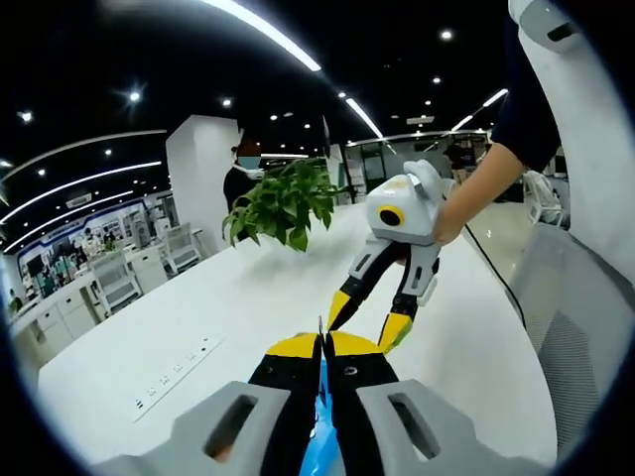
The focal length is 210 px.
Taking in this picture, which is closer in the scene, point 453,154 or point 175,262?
point 175,262

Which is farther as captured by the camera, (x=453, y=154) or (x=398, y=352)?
(x=453, y=154)

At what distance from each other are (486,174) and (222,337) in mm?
539

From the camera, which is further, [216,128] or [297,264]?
[216,128]

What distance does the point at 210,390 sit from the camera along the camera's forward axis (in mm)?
231

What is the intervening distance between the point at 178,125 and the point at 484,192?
4210mm

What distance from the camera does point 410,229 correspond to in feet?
0.645

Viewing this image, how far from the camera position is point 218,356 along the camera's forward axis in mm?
311

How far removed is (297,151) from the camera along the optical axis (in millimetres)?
5177

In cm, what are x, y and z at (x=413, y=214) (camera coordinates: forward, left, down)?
(18.6, -8.7, -2.2)

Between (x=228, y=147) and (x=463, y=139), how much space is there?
19.139 feet

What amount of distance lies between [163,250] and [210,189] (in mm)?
1180

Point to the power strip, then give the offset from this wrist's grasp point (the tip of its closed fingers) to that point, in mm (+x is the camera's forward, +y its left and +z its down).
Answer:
[175, 373], offset (140, 277, 194)

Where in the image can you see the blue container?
(322, 452)

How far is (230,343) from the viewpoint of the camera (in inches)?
13.69

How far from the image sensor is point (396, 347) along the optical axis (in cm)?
27.8

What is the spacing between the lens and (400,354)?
0.263m

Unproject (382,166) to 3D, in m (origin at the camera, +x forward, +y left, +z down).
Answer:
(5.223, -1.625, -1.933)

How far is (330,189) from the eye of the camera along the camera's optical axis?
2.209 ft
